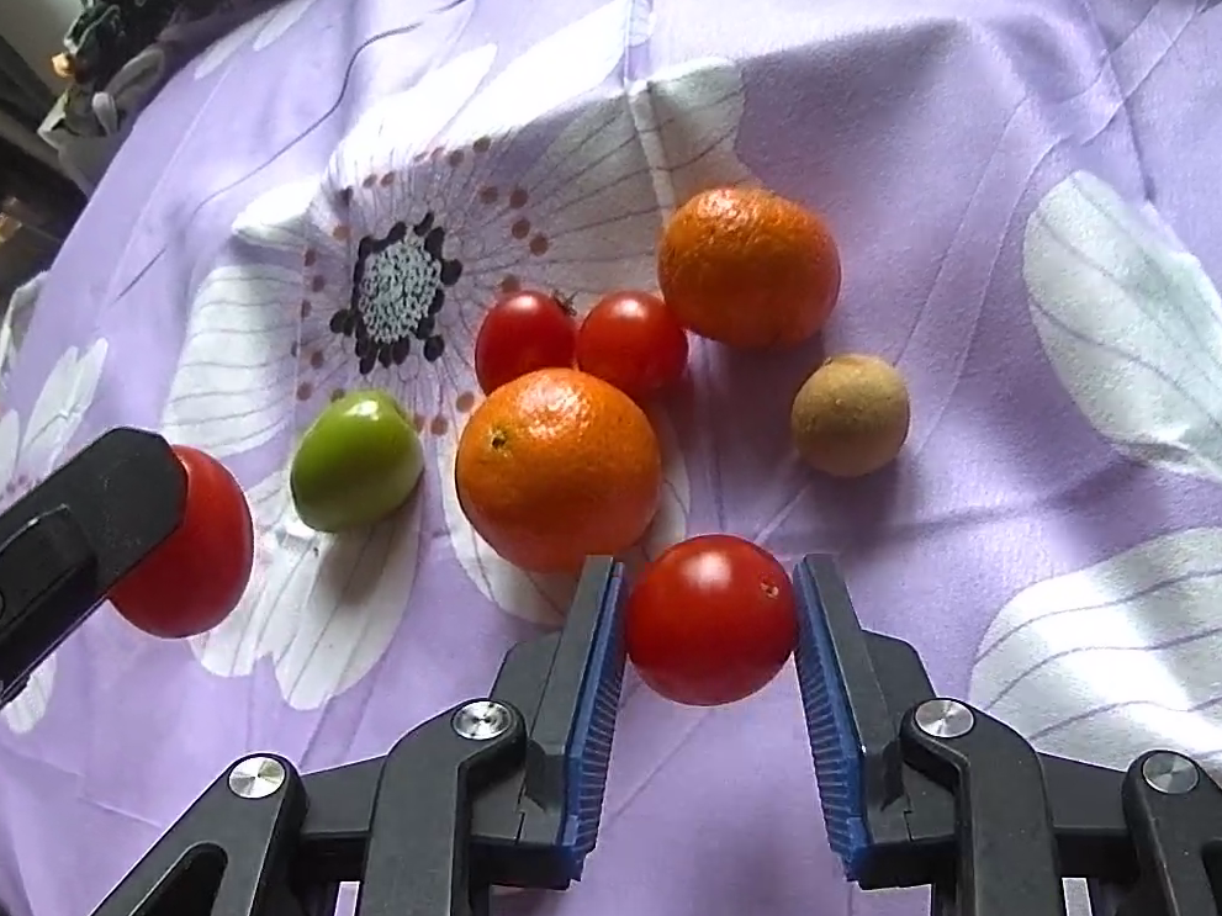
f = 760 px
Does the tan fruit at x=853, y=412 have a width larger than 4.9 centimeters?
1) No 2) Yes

1

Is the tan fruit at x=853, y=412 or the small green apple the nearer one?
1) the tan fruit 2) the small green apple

1

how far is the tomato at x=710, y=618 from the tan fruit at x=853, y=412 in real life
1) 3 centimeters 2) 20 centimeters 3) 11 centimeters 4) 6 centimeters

4

